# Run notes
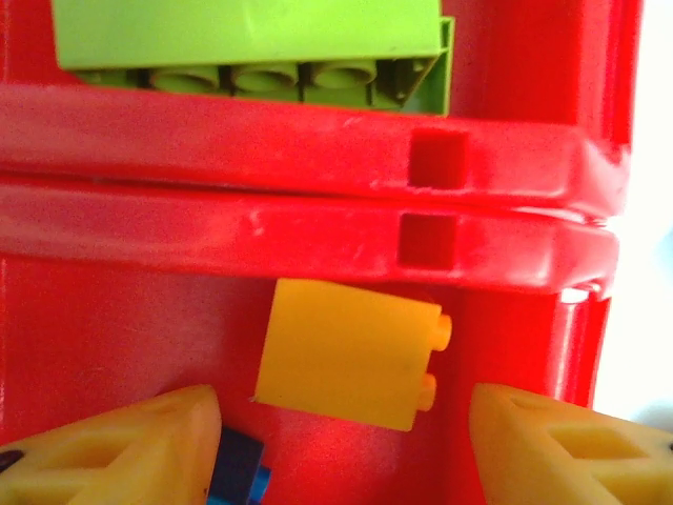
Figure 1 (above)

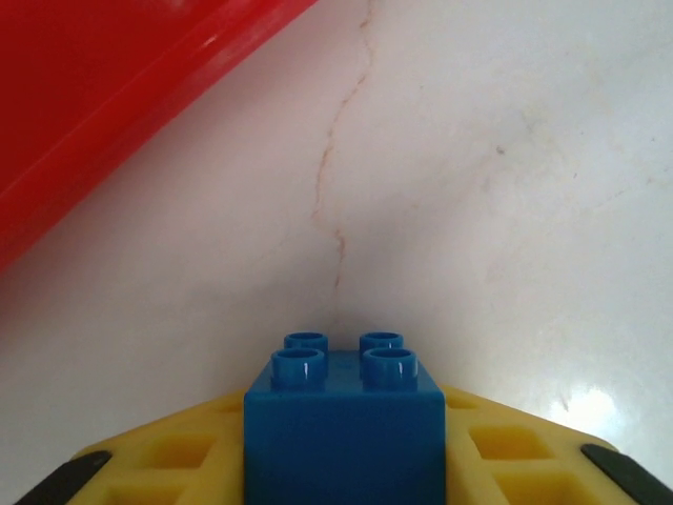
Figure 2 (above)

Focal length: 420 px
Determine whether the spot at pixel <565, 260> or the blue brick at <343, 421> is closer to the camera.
the blue brick at <343, 421>

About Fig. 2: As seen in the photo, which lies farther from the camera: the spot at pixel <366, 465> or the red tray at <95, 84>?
the red tray at <95, 84>

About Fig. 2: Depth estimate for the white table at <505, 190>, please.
3.8 in

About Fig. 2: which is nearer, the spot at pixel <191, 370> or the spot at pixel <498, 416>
the spot at pixel <498, 416>

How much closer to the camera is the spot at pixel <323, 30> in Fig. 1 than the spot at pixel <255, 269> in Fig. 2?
1.2 in

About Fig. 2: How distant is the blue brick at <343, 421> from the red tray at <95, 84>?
3.7 in

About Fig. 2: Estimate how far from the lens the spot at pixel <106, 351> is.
3.8 in

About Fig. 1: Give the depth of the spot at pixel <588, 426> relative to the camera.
2.8 in

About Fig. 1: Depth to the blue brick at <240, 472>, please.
4.6 in

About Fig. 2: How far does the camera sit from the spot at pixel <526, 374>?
3.8 in

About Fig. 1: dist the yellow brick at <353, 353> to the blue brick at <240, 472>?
2.5 in

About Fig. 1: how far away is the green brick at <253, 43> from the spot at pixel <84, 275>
3.7 in

